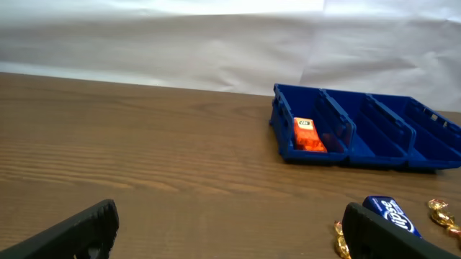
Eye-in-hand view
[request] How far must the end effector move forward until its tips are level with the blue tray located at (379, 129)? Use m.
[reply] 0.333 m more.
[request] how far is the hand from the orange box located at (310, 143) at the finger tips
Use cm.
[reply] approx 32.6 cm
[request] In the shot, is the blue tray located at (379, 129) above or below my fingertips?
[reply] In the shot, the blue tray located at (379, 129) is above the fingertips.
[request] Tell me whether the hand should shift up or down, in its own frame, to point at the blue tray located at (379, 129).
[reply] For pointing at the blue tray located at (379, 129), the required vertical shift in the gripper's frame is down.
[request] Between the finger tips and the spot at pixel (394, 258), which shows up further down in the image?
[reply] In the image, the spot at pixel (394, 258) appears further down.
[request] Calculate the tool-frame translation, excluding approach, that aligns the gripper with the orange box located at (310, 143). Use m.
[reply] Shift 0.124 m to the right and 0.120 m down.
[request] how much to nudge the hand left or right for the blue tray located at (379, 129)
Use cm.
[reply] I'd say 26.6 cm to the right.
